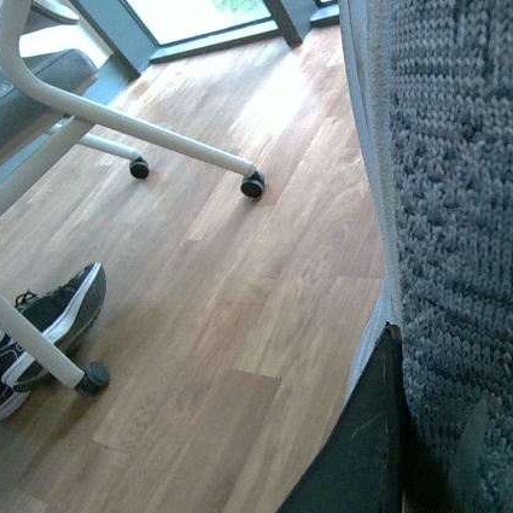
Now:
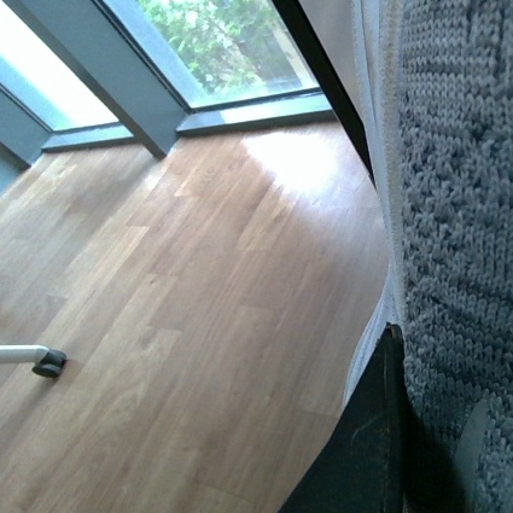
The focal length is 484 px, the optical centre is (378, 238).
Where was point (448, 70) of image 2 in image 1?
moved
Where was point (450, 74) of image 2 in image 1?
moved
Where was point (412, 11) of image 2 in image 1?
moved
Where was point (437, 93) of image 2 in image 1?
moved
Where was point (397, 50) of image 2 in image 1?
moved
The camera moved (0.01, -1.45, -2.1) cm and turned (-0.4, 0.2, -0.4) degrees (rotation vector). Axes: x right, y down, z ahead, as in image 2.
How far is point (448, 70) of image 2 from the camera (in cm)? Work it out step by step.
Match in image 1: it moved, so can't triangulate
Estimated depth ≈ 6.7 cm
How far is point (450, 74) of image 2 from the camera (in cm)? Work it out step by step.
Match in image 1: it moved, so can't triangulate
Estimated depth ≈ 6.7 cm
